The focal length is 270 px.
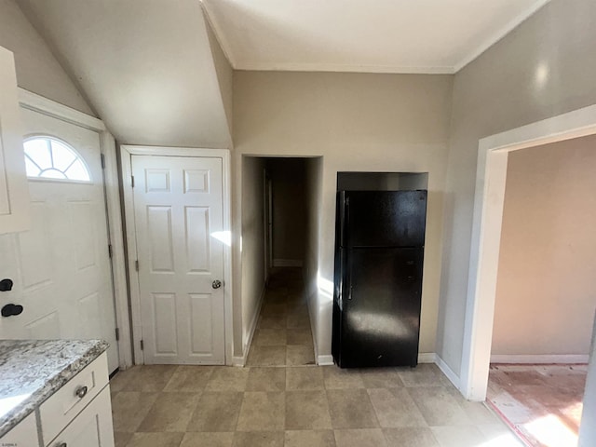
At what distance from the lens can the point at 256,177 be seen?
353 centimetres

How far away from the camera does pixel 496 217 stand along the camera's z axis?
196 cm

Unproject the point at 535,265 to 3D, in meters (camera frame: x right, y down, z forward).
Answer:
(2.26, 0.40, 2.56)

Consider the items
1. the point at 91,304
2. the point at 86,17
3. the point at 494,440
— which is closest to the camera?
the point at 86,17

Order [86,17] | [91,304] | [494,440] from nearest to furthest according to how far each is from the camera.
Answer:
[86,17]
[494,440]
[91,304]

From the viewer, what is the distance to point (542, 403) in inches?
83.5

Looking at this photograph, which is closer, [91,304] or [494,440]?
[494,440]

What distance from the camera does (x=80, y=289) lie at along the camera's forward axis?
201 centimetres

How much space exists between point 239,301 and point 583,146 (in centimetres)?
341

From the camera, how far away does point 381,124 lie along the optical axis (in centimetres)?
239

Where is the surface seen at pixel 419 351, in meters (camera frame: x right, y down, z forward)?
(1.19, 1.25, 2.63)

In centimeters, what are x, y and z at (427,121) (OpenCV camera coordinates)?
(116, -91, 240)

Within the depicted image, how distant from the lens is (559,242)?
2.53 metres

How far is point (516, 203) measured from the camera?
2.48m

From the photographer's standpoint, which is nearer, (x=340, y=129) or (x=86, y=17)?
(x=86, y=17)

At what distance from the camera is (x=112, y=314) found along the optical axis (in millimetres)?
2357

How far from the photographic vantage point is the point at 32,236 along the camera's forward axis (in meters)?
1.61

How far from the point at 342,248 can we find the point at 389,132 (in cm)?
112

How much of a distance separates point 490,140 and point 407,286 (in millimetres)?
1303

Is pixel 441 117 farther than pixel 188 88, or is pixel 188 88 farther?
pixel 441 117

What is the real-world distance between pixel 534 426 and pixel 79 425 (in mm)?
2742

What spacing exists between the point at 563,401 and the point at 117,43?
4.09 metres

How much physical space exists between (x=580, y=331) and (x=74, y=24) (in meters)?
4.71
